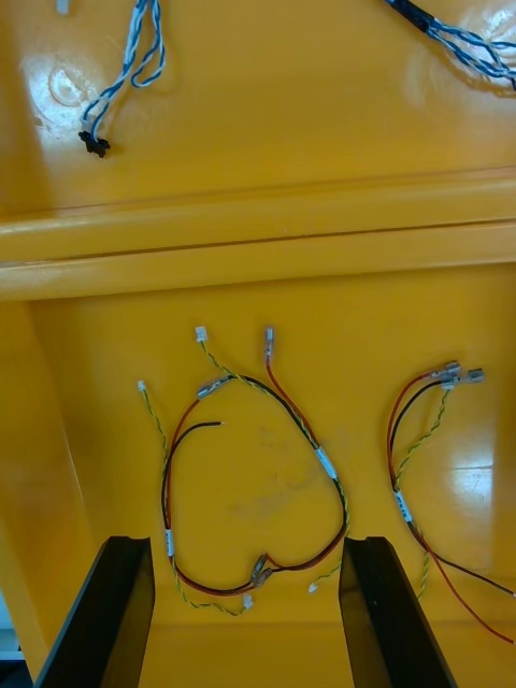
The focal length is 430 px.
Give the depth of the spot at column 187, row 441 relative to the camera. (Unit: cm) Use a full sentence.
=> From the viewpoint of this photo, the spot at column 187, row 441 is 26.6 cm away.
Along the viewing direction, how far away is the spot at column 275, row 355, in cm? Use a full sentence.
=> Looking through the camera, the spot at column 275, row 355 is about 24.4 cm away.
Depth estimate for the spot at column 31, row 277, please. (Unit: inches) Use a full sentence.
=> The z-distance from the camera to the spot at column 31, row 277 is 6.7 in.
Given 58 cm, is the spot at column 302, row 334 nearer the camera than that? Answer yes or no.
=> yes
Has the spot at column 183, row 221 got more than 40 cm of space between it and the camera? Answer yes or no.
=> no
